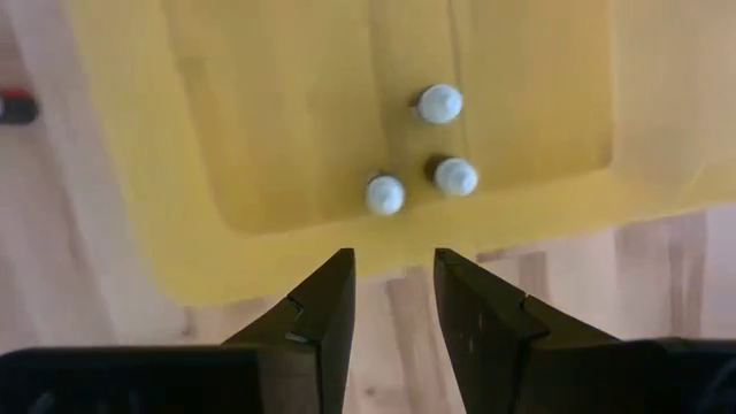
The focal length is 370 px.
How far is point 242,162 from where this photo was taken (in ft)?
0.676

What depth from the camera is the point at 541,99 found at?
8.23 inches

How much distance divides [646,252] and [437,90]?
178mm

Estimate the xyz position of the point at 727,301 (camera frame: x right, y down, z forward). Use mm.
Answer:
(236, 62, 242)

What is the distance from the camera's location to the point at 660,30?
0.206 meters

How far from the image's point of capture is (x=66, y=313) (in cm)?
21.7

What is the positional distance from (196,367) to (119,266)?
222mm

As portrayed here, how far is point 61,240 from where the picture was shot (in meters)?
0.209

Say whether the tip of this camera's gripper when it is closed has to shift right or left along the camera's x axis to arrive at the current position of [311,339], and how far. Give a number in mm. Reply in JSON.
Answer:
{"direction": "left", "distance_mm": 19}

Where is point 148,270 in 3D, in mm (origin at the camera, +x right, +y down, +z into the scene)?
(-126, 37, 215)

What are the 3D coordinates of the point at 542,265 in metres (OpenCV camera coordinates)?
(0.109, 0.036, 0.229)

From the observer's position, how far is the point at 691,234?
23.1 cm

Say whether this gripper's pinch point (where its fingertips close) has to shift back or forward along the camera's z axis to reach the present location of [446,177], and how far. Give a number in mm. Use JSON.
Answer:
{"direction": "forward", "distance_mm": 70}

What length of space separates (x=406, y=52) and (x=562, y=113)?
96 millimetres

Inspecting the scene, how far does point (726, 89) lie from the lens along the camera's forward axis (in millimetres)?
215

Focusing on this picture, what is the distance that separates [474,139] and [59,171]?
22.9cm

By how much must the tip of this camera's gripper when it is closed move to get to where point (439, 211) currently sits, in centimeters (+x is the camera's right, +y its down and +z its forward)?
(3.2, -1.6, 10.9)

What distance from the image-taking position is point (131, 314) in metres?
0.220

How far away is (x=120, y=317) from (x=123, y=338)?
1.4 cm

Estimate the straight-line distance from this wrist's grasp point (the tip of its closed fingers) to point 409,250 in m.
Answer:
0.114

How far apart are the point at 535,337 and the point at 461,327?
0.085 feet

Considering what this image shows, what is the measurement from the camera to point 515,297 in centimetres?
7.4
